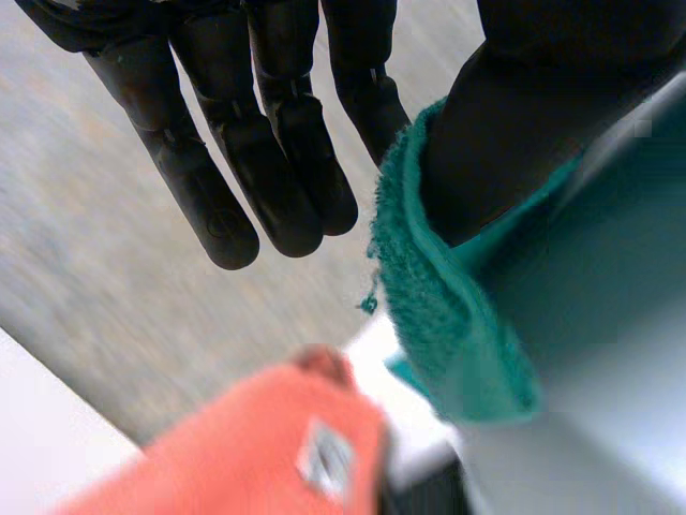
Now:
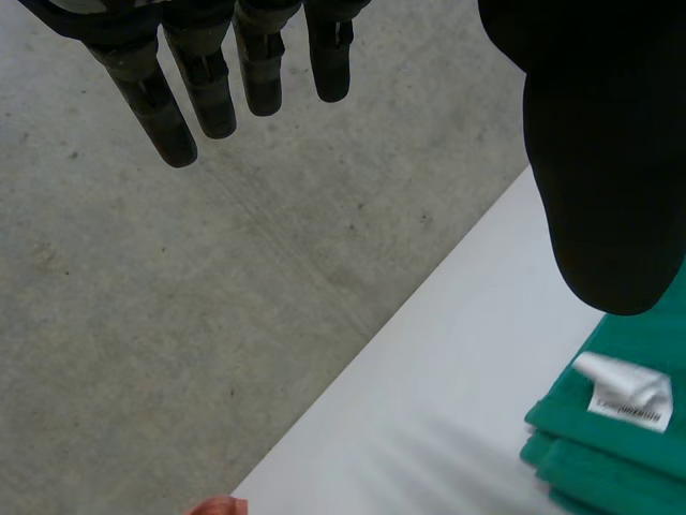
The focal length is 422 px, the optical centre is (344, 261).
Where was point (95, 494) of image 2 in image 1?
[206, 352]
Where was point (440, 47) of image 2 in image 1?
out of view
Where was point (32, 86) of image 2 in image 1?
out of view
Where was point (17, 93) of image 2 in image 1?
out of view
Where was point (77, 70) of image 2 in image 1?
out of view
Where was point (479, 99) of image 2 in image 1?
out of view
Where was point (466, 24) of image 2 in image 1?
out of view
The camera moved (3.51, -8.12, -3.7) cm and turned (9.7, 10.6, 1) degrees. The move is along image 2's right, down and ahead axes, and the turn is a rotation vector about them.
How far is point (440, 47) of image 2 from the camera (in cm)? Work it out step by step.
In image 1: out of view, so can't triangulate
Depth: about 77.3 cm
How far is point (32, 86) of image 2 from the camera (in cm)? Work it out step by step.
In image 1: out of view, so can't triangulate
Depth: about 55.9 cm
